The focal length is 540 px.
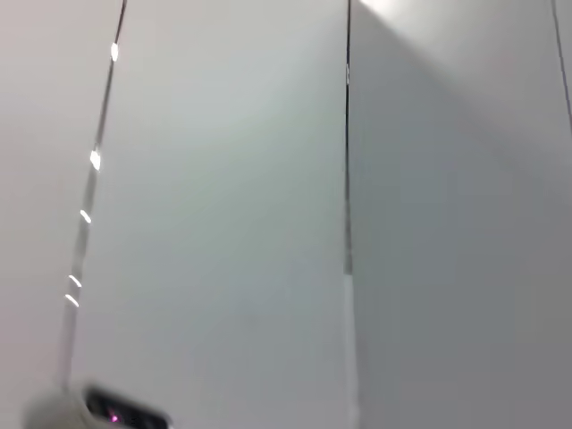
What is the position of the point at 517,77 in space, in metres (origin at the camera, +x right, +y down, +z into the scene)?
(0.272, -0.167, 0.657)

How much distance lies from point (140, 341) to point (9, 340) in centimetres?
15.3

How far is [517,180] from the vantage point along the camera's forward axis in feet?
2.07

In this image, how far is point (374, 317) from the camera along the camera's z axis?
823 mm

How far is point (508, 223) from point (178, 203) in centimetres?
44.8

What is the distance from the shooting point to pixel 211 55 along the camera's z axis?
0.89m

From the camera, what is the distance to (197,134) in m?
0.84

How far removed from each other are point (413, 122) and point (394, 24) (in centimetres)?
19.5

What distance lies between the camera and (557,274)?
569mm

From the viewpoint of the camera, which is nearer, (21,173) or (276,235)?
(21,173)

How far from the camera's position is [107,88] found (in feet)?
2.61

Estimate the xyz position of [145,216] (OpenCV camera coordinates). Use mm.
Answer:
(-207, 1, 766)

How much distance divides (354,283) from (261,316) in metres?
0.17

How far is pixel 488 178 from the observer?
66.8 centimetres

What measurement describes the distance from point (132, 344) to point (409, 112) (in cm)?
51.6

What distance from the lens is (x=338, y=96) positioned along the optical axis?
97.0cm

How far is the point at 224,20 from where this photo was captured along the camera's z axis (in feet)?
3.01

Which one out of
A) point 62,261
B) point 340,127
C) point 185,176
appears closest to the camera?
point 62,261

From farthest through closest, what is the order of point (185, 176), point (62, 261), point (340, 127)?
point (340, 127)
point (185, 176)
point (62, 261)

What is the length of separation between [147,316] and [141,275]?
0.184 feet

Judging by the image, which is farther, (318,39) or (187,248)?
(318,39)

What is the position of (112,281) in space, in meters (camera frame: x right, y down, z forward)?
(-0.238, 0.088, 0.722)

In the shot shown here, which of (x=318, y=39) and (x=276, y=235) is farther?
(x=318, y=39)
